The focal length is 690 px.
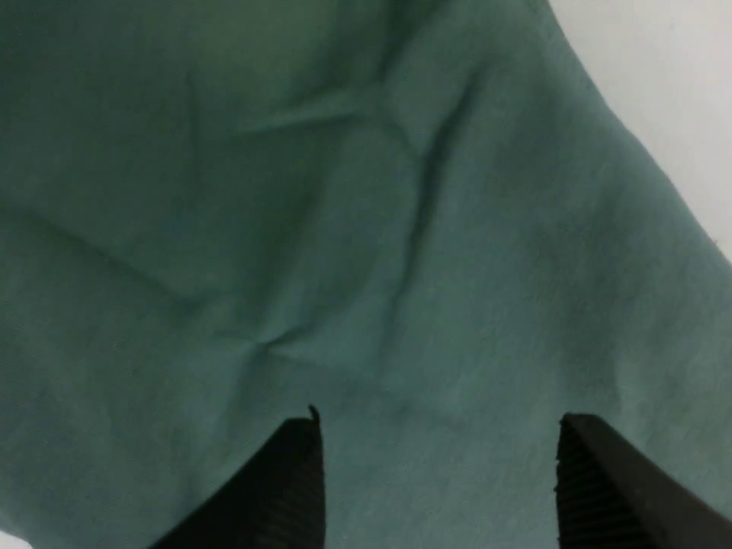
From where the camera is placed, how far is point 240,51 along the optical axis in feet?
0.667

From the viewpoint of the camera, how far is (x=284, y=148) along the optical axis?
20.2cm

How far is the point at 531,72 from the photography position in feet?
0.638

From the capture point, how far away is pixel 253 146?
20.3 cm

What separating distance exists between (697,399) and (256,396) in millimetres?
129

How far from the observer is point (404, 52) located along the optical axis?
7.91 inches

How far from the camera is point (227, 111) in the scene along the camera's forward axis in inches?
7.98

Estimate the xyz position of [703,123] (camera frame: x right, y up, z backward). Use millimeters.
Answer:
(96, 43, -191)

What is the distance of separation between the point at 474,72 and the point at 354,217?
5.4cm

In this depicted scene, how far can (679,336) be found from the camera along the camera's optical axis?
194 millimetres

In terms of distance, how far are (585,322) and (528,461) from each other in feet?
0.145

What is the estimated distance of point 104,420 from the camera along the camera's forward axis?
8.34 inches

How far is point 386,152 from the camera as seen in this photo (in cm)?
19.6

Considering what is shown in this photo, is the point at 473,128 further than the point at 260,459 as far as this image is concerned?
Yes

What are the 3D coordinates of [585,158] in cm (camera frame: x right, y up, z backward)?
(6.1, 3.2, -18.9)

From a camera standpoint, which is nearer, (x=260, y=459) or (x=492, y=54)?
(x=260, y=459)

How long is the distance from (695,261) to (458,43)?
0.303 ft

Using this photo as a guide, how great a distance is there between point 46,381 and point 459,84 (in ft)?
0.489

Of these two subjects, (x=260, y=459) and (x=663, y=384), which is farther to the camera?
(x=663, y=384)

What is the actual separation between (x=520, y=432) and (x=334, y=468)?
0.056 metres

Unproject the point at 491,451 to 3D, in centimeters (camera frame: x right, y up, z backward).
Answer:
(3.7, -5.2, -20.1)
